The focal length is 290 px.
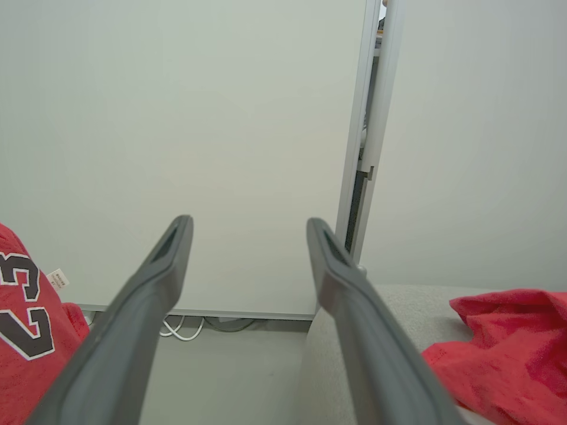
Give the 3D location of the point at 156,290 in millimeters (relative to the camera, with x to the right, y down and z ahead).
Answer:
(-34, 21, 74)

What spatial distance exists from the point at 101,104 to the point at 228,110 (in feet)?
0.927

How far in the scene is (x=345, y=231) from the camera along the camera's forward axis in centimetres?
73.9

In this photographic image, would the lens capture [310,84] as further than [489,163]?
No

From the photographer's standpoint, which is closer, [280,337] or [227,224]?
[227,224]

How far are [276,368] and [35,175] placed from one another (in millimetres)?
760

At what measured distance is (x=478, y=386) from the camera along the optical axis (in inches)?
9.97

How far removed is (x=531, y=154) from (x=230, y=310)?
827 millimetres

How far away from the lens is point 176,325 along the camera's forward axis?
82.0 centimetres

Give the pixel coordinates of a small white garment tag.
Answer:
[58, 277]

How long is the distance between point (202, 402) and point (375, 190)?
0.621m

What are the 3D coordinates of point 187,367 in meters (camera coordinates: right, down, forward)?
(-0.240, 0.388, 0.699)

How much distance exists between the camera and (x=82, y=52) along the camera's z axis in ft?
1.824

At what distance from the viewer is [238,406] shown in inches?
24.37

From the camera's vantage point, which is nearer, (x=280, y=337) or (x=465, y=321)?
(x=465, y=321)

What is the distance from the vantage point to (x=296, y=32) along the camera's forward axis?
585 mm

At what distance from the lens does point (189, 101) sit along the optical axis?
23.99 inches

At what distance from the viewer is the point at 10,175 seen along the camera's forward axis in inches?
24.45
